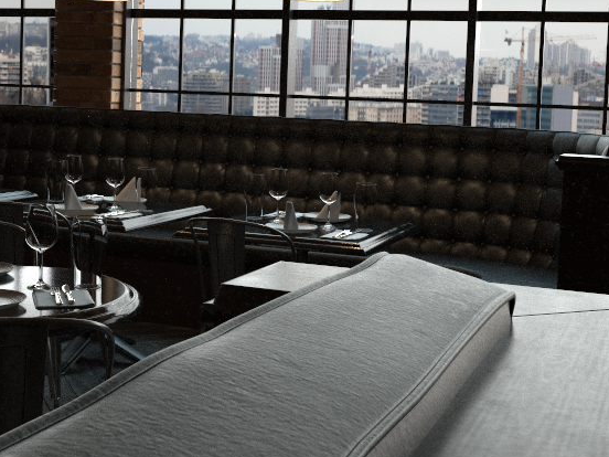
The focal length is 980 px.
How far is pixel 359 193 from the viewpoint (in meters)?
4.30

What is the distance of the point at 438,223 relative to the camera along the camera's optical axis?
5.50m

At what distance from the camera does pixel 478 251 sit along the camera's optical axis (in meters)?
5.41

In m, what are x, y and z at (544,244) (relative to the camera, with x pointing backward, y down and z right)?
(-5.10, 0.08, 1.25)

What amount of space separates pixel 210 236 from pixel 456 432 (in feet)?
10.9

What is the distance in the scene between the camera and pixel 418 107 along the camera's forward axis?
6.14m

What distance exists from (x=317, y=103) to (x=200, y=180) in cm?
96

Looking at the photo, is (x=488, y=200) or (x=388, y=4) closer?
(x=488, y=200)

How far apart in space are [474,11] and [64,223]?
9.41ft

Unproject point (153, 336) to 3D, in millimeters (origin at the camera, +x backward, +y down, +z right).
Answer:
(-5419, 585, -823)

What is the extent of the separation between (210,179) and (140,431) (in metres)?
5.62

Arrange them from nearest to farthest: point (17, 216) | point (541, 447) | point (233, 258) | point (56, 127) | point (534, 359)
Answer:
point (541, 447), point (534, 359), point (233, 258), point (17, 216), point (56, 127)

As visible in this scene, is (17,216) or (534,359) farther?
(17,216)

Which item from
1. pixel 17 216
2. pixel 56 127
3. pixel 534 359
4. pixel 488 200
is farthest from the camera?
pixel 56 127

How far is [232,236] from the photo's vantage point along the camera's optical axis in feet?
12.5

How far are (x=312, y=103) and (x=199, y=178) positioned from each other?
938mm

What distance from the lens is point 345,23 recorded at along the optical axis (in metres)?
6.25

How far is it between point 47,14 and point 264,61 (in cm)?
174

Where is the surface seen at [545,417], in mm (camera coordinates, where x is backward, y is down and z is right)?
(-622, 118, 151)

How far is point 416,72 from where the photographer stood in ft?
20.1

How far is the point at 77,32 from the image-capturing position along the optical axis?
674 centimetres

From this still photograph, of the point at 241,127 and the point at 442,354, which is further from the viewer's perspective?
the point at 241,127

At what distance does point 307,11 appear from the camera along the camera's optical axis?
20.7 ft
